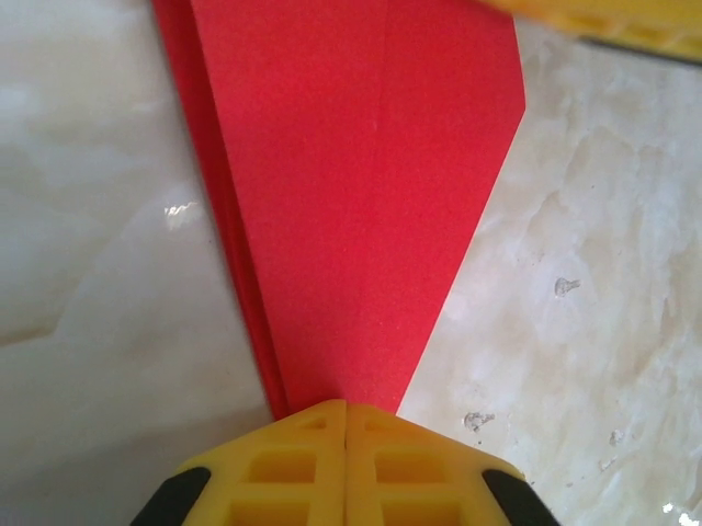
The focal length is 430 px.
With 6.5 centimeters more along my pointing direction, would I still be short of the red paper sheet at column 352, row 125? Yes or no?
No
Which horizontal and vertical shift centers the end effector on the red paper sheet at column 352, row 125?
Right 0.1 centimeters / up 5.8 centimeters
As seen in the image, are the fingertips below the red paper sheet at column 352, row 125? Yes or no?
Yes
